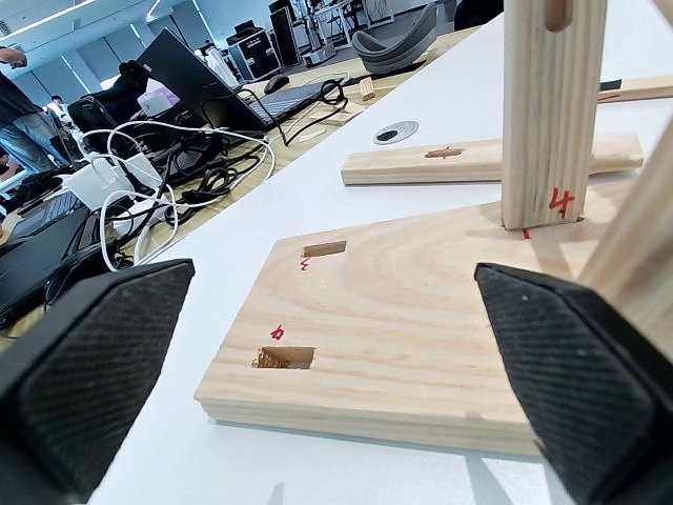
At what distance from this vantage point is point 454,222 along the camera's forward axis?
20.6 centimetres

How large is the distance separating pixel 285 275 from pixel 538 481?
0.569 feet

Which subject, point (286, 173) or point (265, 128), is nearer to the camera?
point (286, 173)

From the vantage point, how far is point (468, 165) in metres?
0.262

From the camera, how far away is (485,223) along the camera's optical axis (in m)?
0.196

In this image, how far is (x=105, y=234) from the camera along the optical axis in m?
0.523

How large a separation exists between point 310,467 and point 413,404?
0.065 m

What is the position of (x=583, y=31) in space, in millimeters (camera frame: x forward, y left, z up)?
(129, -103, 94)

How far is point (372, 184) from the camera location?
1.100ft

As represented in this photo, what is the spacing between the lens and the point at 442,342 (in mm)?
145

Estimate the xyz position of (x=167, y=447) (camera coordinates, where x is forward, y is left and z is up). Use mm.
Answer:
(192, 100, -112)

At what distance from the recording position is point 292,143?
1.895 feet

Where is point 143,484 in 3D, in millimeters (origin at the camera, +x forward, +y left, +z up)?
(180, 107, -127)

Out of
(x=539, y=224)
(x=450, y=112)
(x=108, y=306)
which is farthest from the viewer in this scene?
(x=450, y=112)

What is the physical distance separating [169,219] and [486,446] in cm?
49.2

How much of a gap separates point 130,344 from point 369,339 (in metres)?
0.113

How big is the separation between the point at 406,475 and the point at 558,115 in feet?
0.579

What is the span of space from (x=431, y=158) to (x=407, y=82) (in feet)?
1.118

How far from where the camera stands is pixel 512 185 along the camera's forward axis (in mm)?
171

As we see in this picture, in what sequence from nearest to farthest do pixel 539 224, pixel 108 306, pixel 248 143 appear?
pixel 108 306, pixel 539 224, pixel 248 143

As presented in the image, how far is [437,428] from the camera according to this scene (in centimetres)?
12.6

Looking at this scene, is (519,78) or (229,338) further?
(229,338)

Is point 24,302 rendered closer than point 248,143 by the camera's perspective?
Yes
